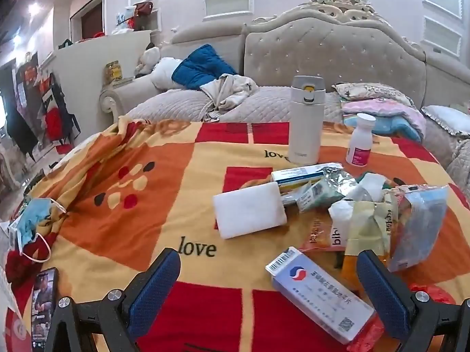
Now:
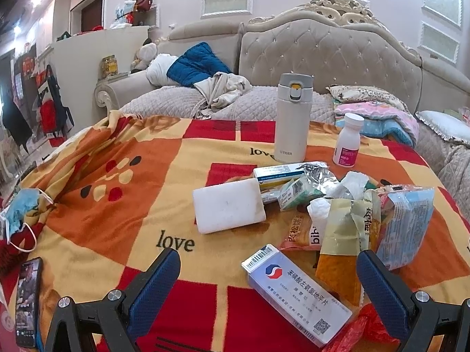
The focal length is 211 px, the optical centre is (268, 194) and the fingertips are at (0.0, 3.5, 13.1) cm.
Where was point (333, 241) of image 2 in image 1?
[356, 242]
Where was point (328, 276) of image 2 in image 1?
[354, 276]
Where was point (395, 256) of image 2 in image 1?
[412, 253]
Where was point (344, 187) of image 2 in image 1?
[363, 189]
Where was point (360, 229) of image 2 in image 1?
[383, 230]
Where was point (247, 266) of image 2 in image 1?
[271, 269]
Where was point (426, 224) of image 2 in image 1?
[441, 221]
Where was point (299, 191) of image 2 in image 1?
[319, 193]
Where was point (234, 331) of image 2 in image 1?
[260, 333]
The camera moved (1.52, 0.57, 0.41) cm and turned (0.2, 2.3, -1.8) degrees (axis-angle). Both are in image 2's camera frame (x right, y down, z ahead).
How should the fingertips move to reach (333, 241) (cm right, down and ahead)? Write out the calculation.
In image 1: (356, 242)
Lens distortion: too large to triangulate
Depth ≈ 16.4 cm
Right of the camera ≈ 5.3 cm
Down from the camera ≈ 3.9 cm
From the fingertips = (right, down, depth) − fingertips = (5.3, 3.9, 16.4) − (0.0, 3.5, 13.1) = (5.3, 0.4, 3.3) cm
Between the fingers? no
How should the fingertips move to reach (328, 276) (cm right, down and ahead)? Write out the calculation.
In image 1: (354, 276)
Lens distortion: too large to triangulate
Depth ≈ 16.1 cm
Right of the camera ≈ 5.0 cm
Down from the camera ≈ 6.8 cm
From the fingertips = (right, down, depth) − fingertips = (5.0, 6.8, 16.1) − (0.0, 3.5, 13.1) = (5.0, 3.3, 3.0) cm
Between the fingers? no
